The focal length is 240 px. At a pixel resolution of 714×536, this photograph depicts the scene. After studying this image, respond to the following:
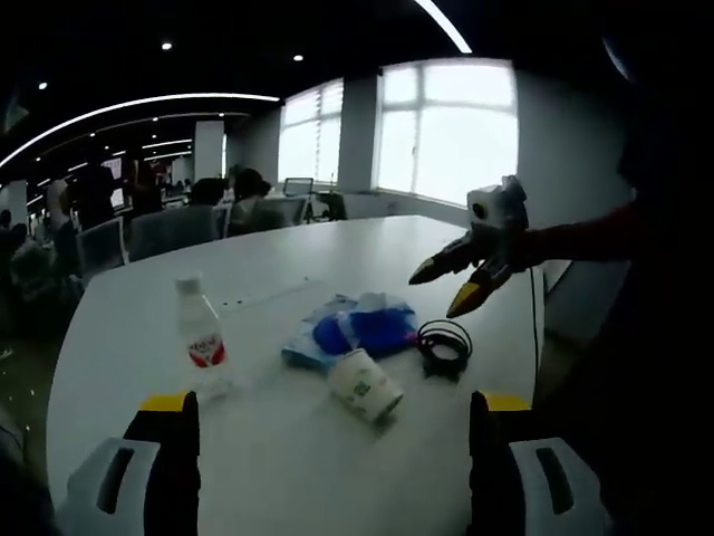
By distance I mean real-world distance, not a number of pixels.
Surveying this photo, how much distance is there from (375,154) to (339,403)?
9.585 feet

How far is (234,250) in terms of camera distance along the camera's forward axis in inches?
31.35

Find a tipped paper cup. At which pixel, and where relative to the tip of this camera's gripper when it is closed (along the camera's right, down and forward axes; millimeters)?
(364, 384), offset (20, 75, 144)

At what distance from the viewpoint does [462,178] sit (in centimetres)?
202.1

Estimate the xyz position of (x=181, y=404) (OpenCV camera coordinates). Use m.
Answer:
(-0.069, 0.051, 0.069)

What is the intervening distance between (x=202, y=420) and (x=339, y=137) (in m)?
3.437

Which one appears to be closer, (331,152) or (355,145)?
(355,145)

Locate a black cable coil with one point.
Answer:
(444,346)

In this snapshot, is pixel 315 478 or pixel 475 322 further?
pixel 475 322

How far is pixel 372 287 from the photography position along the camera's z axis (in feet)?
1.873

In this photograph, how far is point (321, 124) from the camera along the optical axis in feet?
10.125

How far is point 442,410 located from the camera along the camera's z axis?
26.8 centimetres

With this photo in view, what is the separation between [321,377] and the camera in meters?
0.324

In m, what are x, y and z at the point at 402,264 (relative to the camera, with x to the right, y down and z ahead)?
(0.159, -0.052, 0.711)

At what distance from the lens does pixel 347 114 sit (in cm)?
262.9

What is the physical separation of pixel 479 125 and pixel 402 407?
244.7 cm

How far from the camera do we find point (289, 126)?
359.0 cm

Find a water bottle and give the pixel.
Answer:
[199, 334]

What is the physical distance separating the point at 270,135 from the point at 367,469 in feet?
16.579

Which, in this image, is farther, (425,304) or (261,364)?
(425,304)
